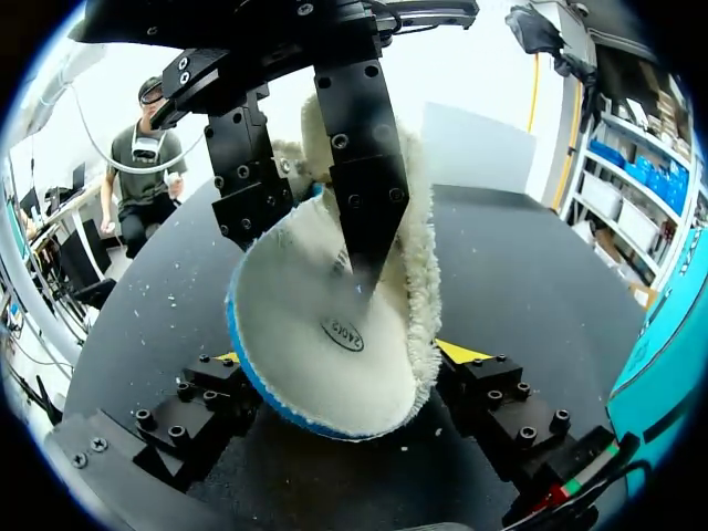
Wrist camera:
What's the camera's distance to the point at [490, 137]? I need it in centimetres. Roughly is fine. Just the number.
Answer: 32
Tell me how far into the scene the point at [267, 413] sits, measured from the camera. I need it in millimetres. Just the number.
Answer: 91
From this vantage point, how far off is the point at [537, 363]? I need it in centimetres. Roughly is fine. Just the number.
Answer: 11
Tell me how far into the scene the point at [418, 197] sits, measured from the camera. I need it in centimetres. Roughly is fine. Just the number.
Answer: 10
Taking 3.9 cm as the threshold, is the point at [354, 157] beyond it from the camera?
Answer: yes
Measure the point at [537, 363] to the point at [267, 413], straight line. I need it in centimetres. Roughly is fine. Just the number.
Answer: 17
